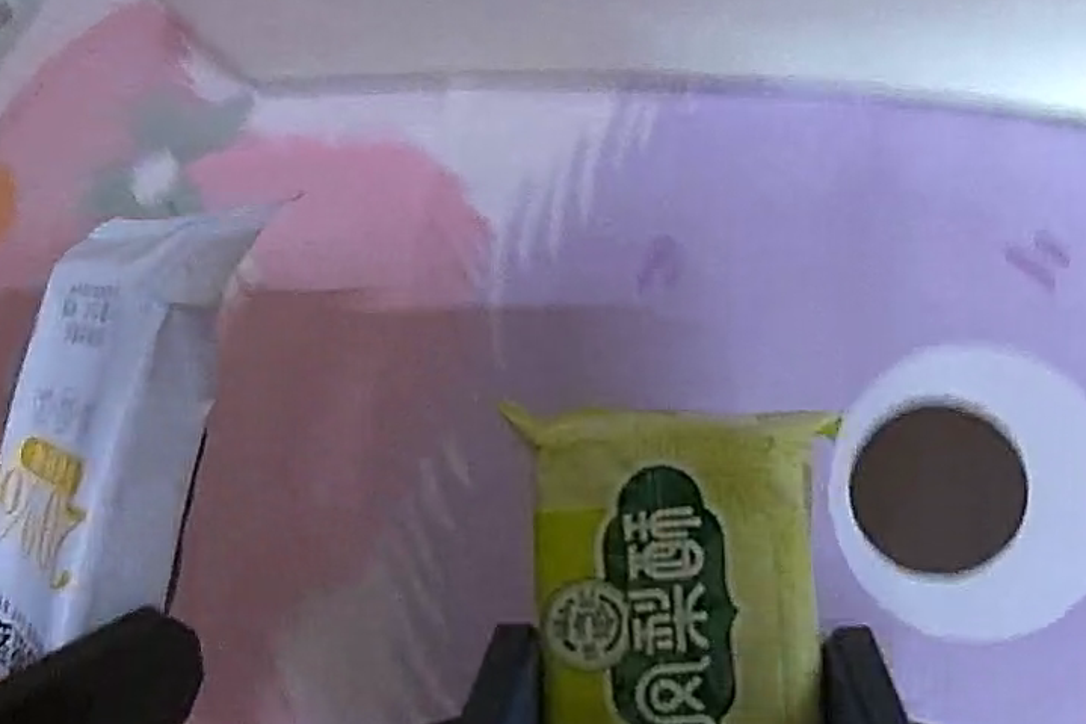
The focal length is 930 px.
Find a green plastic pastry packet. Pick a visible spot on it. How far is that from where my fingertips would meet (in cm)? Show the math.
Where the fingertips would meet: at (689, 665), depth ≈ 12.9 cm
Green plastic pastry packet: at (675, 649), depth ≈ 11.4 cm
Forward = object depth − fingertip depth = 11.4 − 12.9 = -1.5 cm
Right of the fingertips ≈ -0.2 cm
Down from the fingertips ≈ -0.6 cm
Straight-line distance = √(forward² + right² + down²) = √((-1.5)² + (-0.2)² + (-0.6)²) = 1.6 cm
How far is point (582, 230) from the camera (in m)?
0.237
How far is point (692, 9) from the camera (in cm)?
21.3
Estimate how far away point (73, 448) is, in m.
0.111
